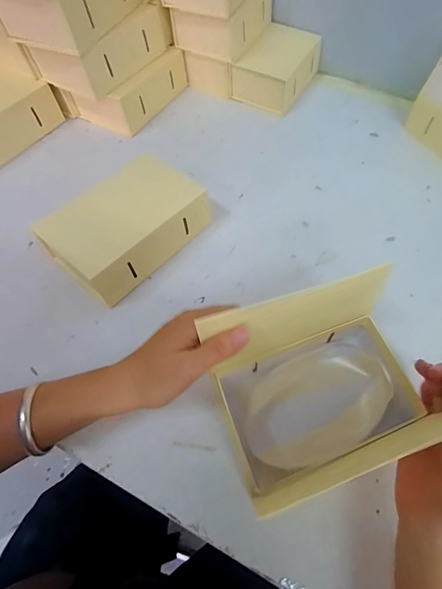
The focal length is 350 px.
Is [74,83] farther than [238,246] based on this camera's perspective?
Yes

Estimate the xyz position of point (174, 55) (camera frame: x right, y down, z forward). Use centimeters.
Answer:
(-7.1, -38.9, 55.3)

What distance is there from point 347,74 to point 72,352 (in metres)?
0.65

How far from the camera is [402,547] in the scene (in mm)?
231

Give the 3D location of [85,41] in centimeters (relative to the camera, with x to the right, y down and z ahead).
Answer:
(-16.1, -31.2, 43.3)

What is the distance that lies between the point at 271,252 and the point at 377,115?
34.3cm

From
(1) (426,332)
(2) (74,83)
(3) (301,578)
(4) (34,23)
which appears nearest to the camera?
(3) (301,578)

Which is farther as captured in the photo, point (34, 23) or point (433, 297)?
point (34, 23)

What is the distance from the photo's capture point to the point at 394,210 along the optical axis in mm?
449

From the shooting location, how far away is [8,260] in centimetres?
44.7

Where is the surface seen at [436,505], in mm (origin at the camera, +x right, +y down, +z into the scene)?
(139, 134, 214)

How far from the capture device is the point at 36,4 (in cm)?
39.8

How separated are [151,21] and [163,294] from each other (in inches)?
16.42

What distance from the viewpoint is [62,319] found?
400 millimetres

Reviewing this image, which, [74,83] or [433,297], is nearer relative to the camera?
[433,297]

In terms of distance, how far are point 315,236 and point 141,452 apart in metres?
0.31

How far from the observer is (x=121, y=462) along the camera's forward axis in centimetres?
33.4

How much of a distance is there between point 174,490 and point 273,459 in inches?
3.49

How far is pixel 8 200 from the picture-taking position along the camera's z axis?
50.1cm

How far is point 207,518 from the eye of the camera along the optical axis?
0.31 meters

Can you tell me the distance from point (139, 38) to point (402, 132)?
426mm

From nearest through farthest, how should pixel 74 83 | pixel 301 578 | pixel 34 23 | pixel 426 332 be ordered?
pixel 301 578 < pixel 426 332 < pixel 34 23 < pixel 74 83

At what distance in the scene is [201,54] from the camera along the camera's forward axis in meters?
0.54
